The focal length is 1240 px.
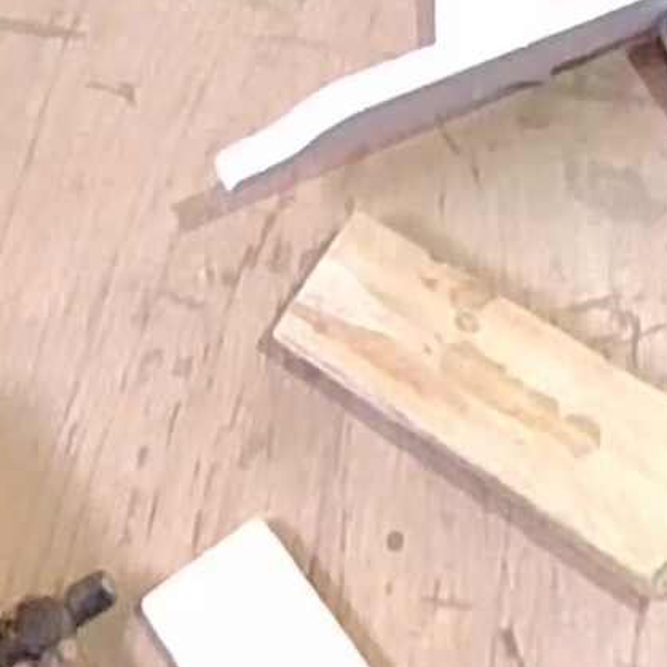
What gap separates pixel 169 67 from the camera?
69.3 cm

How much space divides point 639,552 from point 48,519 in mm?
287

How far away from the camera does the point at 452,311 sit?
645 mm

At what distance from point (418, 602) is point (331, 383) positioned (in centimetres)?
11.4

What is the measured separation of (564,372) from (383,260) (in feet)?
0.35

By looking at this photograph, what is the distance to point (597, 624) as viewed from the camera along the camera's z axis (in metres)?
0.63

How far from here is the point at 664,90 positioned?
694mm

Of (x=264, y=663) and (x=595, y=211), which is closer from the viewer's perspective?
(x=264, y=663)

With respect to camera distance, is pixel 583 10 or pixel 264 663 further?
pixel 583 10

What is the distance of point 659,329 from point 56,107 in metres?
0.35

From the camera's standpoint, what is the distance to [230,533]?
0.63 meters

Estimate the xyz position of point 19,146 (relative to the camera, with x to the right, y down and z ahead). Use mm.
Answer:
(-174, -104, 674)

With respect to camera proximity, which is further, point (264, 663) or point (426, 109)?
point (426, 109)

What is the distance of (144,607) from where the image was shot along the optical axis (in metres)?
0.62

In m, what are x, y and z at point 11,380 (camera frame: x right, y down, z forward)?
(-0.168, 0.025, 0.647)

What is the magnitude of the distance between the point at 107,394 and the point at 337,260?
138 millimetres

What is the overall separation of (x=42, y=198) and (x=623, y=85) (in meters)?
0.33

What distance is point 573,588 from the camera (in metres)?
0.63

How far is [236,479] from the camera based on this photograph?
25.11 inches

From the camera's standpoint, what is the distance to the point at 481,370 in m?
0.64

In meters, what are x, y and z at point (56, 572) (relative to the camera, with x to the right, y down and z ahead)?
(-0.137, 0.117, 0.622)
